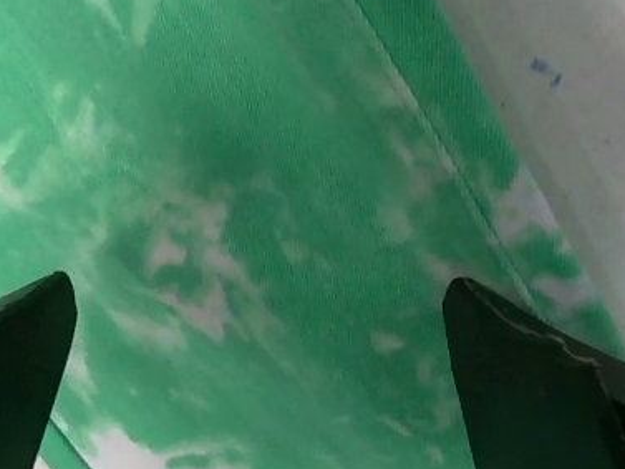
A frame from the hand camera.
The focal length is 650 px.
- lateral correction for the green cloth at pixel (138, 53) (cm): left 2.9
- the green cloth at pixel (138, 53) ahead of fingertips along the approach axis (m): 0.046
